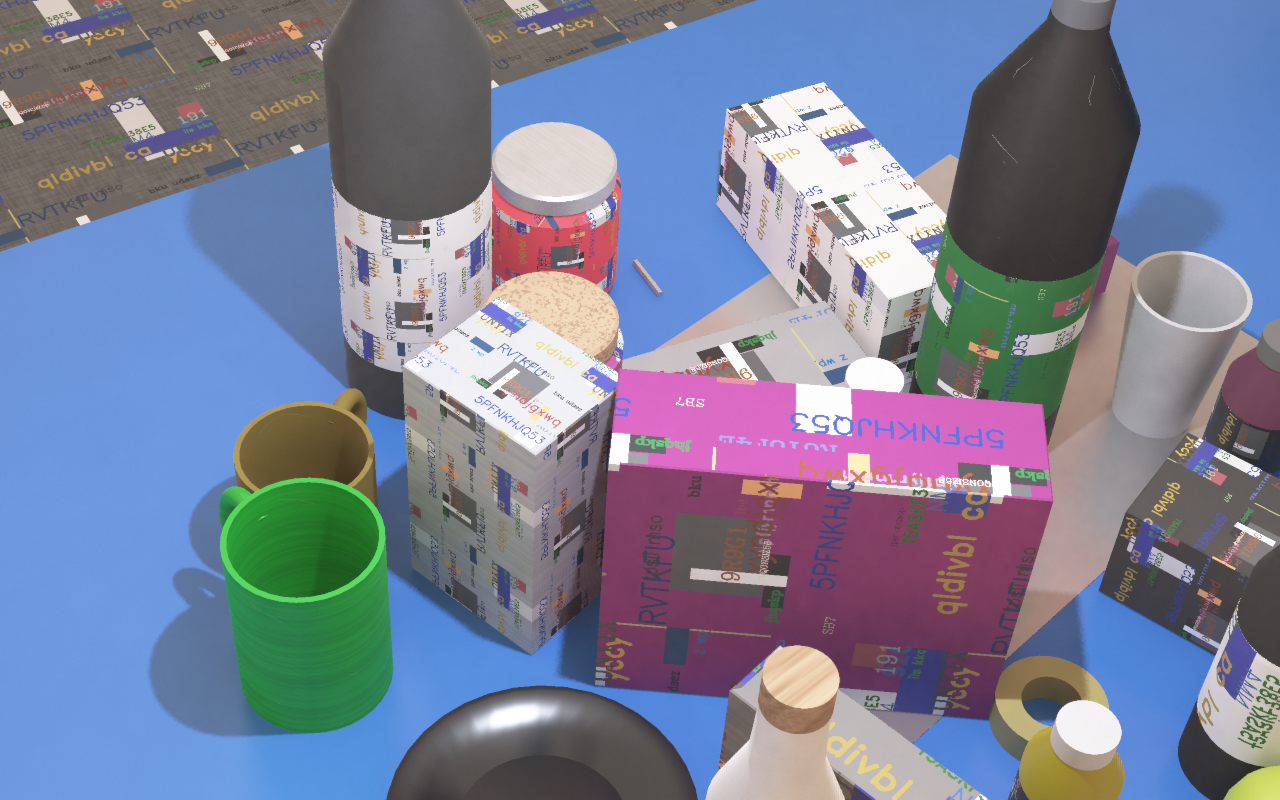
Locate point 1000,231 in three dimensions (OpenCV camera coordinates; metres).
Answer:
(0.189, -0.088, 1.030)

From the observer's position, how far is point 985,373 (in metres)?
1.10

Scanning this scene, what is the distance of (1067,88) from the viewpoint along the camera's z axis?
3.211 feet

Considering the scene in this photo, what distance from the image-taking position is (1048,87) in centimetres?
98.1

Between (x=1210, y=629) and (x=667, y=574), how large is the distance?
1.023 ft

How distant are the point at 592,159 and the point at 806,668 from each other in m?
0.50

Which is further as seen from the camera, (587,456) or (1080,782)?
(587,456)

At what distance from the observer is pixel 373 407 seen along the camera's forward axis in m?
1.17

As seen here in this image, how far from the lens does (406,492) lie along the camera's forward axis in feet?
3.69

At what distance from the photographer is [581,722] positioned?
1.01 metres

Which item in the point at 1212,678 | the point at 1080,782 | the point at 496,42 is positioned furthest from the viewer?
the point at 496,42

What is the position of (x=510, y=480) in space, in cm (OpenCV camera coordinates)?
(-6.3, 3.9, 96.4)

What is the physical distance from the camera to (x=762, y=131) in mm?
1244

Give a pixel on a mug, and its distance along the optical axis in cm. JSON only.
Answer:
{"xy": [314, 638], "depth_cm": 95.2}

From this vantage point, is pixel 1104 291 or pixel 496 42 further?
pixel 496 42

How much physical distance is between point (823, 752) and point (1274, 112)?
824mm

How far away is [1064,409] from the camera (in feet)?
3.93

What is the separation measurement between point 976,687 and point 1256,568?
16.0 cm
